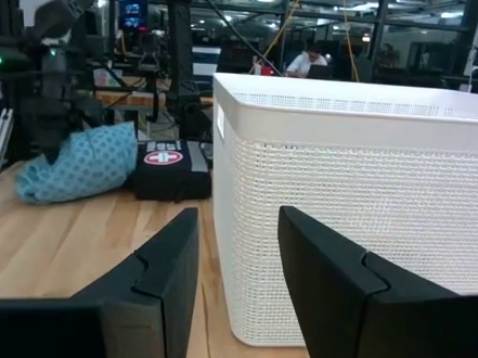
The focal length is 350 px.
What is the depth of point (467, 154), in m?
0.23
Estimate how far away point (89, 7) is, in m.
0.60
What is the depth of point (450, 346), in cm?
4.1
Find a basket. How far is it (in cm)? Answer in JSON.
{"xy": [421, 167], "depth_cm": 23.5}
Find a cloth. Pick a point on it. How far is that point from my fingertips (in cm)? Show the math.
Where the fingertips would meet: at (246, 227), depth ≈ 10.9 cm
Cloth: at (92, 167), depth ≈ 57.4 cm
Forward = object depth − fingertip depth = 57.4 − 10.9 = 46.5 cm
Right of the fingertips ≈ -20.6 cm
Down from the fingertips ≈ -1.8 cm
Straight-line distance = √(forward² + right² + down²) = √(46.5² + (-20.6)² + (-1.8)²) = 50.9 cm
